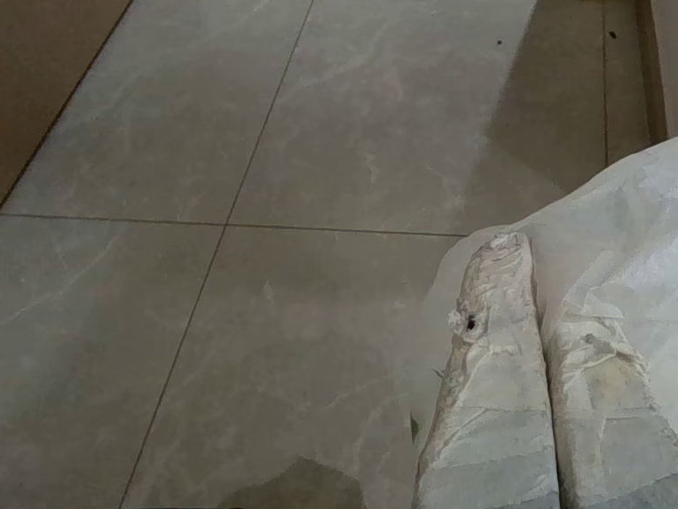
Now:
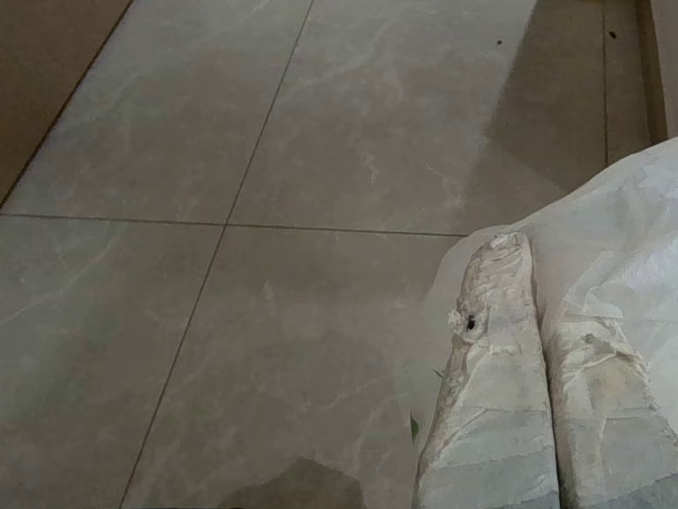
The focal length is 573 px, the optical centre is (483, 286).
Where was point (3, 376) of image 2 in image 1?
[3, 376]
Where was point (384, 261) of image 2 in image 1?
[384, 261]
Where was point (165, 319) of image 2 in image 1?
[165, 319]
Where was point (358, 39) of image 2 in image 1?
[357, 40]
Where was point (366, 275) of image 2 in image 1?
[366, 275]
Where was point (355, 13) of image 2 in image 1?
[355, 14]
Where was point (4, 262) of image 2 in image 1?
[4, 262]
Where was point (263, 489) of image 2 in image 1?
[263, 489]
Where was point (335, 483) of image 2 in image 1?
[335, 483]
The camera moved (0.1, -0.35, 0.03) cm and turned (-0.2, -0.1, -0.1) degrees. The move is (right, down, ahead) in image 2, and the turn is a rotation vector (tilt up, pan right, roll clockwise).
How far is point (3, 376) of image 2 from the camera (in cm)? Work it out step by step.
Same point in image 1: (3, 376)
Lens distortion: too large to triangulate
Depth ≈ 81.7 cm
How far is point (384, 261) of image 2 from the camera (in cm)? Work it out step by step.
Same point in image 1: (384, 261)
Lens distortion: small
Without the rotation = (384, 261) rotated by (0.2, 0.1, 0.1) degrees = (385, 259)
Shift in y = 259 - 261 = -2 px, too small to triangulate
Depth ≈ 87.4 cm
